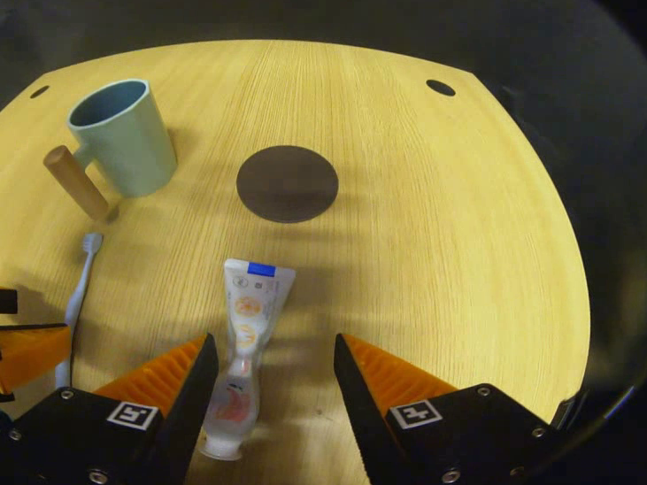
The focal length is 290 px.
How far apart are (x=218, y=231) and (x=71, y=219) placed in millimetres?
158

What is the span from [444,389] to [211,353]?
118mm

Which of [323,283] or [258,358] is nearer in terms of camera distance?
[258,358]

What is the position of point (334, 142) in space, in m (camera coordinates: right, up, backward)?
(0.014, 0.114, -0.275)

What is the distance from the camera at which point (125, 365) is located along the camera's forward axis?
0.15m

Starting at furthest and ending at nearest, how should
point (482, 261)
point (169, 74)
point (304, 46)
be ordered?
1. point (304, 46)
2. point (169, 74)
3. point (482, 261)

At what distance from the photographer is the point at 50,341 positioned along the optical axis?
4.21 inches

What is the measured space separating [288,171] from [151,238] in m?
0.14

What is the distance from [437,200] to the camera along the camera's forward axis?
0.835 feet

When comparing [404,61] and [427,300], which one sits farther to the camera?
[404,61]

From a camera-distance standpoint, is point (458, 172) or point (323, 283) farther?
point (458, 172)

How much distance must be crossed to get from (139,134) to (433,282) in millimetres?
259

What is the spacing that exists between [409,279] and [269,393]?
0.448 ft

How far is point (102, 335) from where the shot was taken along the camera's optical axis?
154mm

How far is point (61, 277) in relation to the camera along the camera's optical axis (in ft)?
0.54

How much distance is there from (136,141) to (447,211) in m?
0.27

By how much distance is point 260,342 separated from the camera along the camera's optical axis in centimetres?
16.1

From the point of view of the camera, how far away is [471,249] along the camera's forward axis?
9.18 inches

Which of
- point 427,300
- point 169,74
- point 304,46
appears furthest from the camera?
point 304,46

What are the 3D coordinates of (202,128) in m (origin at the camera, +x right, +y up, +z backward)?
(-0.128, 0.141, -0.267)

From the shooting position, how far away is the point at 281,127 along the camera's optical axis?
0.913ft

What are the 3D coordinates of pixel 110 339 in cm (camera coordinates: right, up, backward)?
(-15.1, -8.6, -15.5)

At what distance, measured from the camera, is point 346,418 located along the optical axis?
158mm
